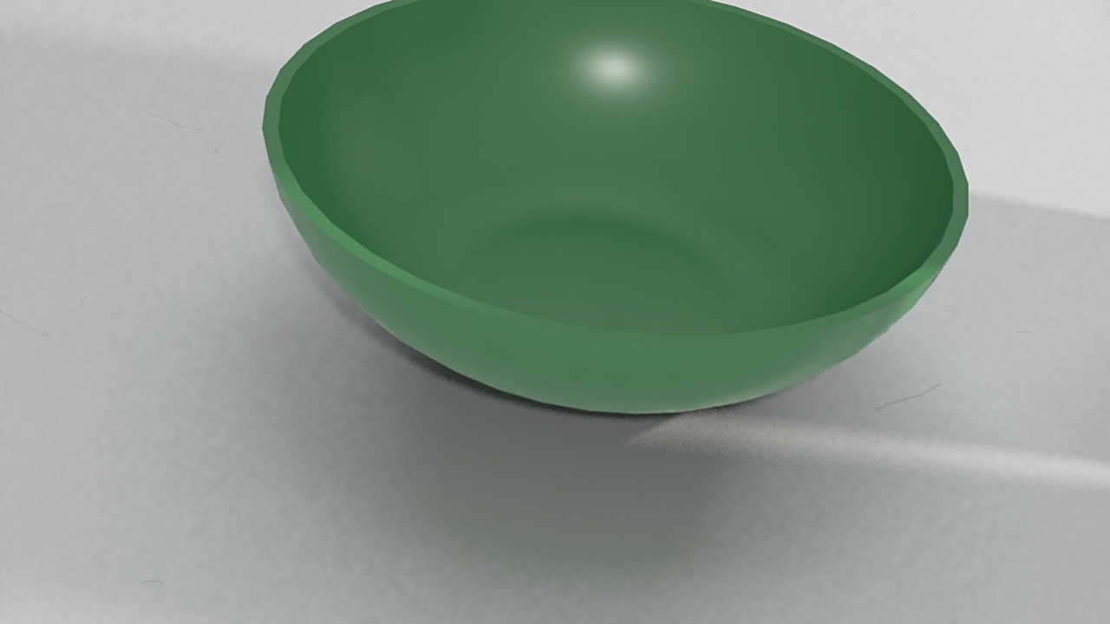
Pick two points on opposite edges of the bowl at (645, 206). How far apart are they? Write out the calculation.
Actual span ≈ 13.0 cm
Edges: (284, 206), (968, 206)
Span in the image = 968 - 284 = 684 px
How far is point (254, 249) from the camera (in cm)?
50.3
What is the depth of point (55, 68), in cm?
55.6
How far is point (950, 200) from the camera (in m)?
0.475
